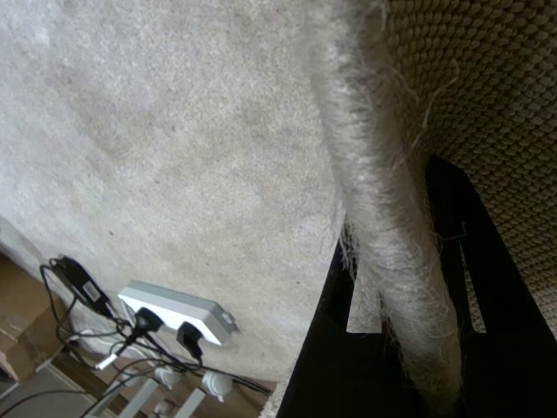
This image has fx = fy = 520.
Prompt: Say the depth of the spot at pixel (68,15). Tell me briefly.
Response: Depth: 16.0 inches.

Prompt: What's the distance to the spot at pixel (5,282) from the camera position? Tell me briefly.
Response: Close to 42.7 inches.

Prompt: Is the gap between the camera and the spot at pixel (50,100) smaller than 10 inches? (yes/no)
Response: no

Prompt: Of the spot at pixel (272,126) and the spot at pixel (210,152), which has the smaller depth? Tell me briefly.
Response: Looks like the spot at pixel (272,126).

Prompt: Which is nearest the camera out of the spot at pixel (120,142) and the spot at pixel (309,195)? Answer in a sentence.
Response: The spot at pixel (309,195) is closest.

